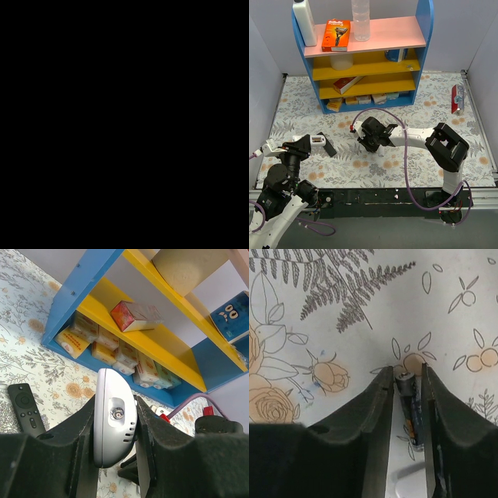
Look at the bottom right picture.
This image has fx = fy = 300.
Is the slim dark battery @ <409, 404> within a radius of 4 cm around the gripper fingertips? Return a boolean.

true

